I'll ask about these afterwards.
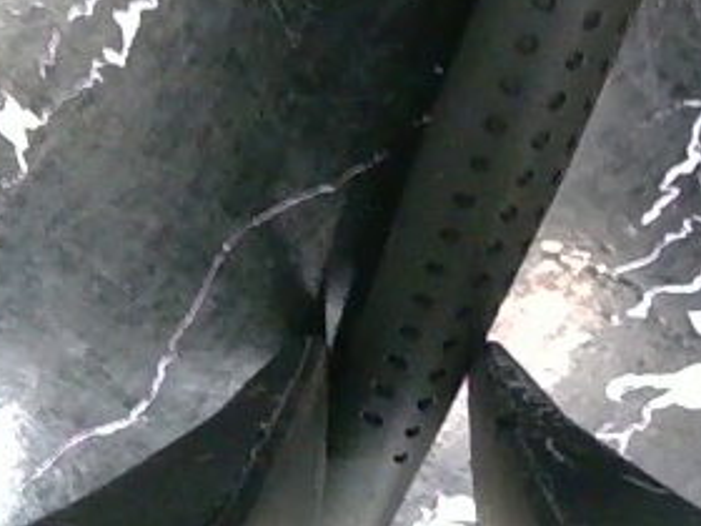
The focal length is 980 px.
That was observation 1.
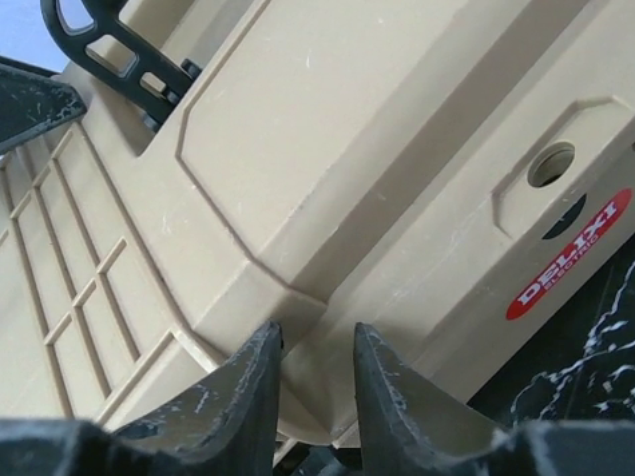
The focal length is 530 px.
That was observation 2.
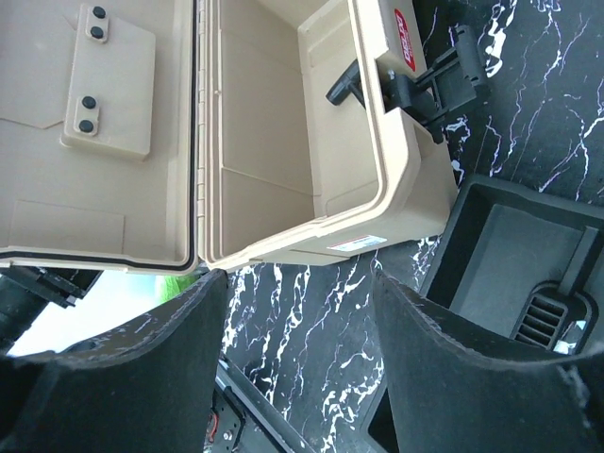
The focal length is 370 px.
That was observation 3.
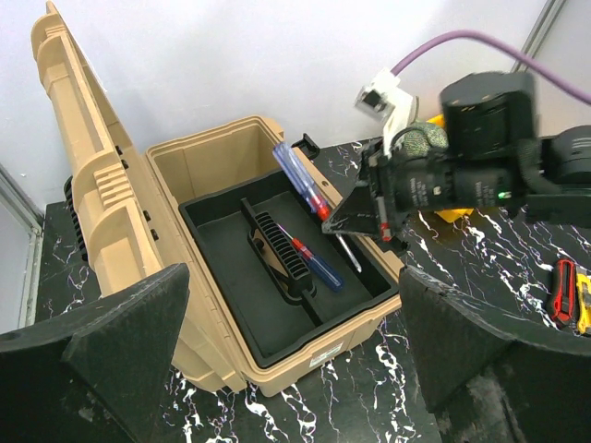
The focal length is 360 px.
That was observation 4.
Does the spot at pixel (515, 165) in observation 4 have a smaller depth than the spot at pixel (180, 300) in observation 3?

nope

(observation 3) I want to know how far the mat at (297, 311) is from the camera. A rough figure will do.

roughly 53 cm

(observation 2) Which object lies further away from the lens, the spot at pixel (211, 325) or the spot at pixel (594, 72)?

the spot at pixel (211, 325)

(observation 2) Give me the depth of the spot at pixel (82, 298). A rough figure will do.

roughly 19 cm

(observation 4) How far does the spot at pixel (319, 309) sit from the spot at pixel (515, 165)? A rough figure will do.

roughly 28 cm

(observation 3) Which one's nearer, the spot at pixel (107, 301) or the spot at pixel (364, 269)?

the spot at pixel (364, 269)

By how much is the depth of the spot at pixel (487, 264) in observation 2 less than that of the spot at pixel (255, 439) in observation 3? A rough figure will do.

41 cm

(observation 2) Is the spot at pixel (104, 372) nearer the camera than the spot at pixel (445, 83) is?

nope

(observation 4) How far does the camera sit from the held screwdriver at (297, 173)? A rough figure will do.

roughly 45 cm

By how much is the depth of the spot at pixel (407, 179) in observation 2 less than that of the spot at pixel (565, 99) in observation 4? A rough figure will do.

70 cm

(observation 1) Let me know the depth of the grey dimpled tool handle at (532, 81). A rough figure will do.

roughly 12 cm

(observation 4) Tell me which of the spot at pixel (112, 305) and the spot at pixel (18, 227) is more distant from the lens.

the spot at pixel (18, 227)

